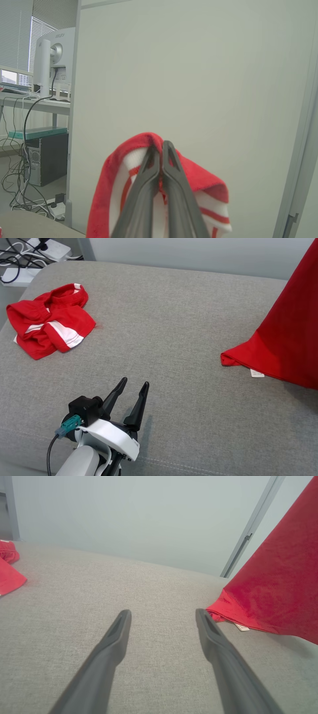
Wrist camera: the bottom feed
### How much extra depth does the point at x=153, y=523 have over the point at x=84, y=598?
[A] 400 mm
[B] 737 mm
[C] 217 mm
[D] 1359 mm
A

### How far away does the point at x=202, y=680 sit from the point where this was shot?
[A] 209 mm
[B] 144 mm
A

### If you measured straight from the point at x=201, y=553 to the hanging garment seen at x=302, y=574 with a ruler, what would you get?
[A] 565 mm
[B] 2319 mm
[C] 1145 mm
[D] 279 mm
A

